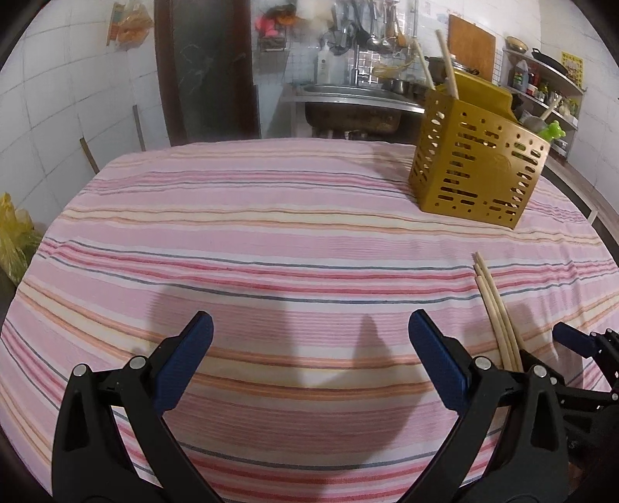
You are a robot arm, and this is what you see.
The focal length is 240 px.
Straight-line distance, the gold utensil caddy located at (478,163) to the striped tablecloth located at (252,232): 9.2 in.
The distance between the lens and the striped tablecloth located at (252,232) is 8.0 in.
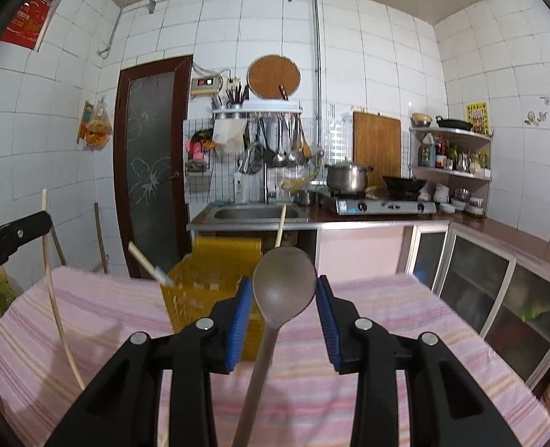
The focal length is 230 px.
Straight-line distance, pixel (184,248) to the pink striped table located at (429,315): 64.4 in.
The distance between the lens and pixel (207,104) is 53.9 in.
